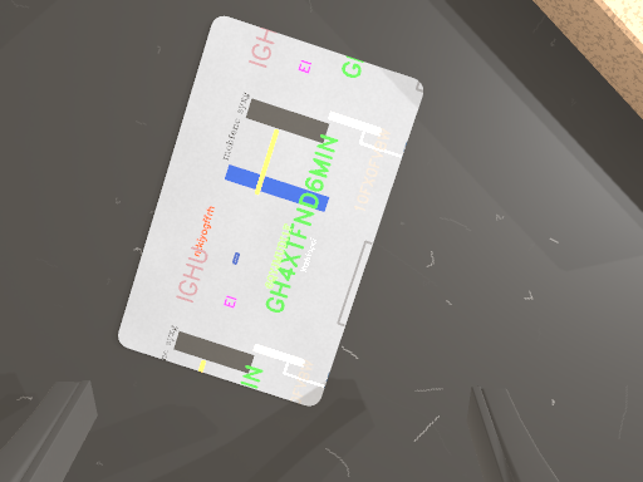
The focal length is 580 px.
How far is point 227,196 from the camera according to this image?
14.3 centimetres

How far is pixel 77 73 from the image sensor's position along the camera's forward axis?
0.465 ft

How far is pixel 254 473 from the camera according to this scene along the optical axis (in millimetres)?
149

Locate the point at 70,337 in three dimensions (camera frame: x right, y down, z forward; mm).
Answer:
(-64, 25, 147)

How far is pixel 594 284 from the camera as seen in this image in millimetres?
144

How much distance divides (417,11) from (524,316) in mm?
80

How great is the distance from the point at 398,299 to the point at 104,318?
0.07m

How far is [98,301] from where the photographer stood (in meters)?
0.15

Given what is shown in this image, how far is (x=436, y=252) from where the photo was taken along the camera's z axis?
0.473 ft

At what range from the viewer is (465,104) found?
5.55 inches

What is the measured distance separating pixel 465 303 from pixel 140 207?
0.09 metres

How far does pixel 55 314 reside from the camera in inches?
5.77

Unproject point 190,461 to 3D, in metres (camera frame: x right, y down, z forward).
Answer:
(-0.034, 0.057, 0.149)

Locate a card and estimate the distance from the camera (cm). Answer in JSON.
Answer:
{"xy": [269, 210], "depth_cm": 14.3}

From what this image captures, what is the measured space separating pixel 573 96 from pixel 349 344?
0.270 ft
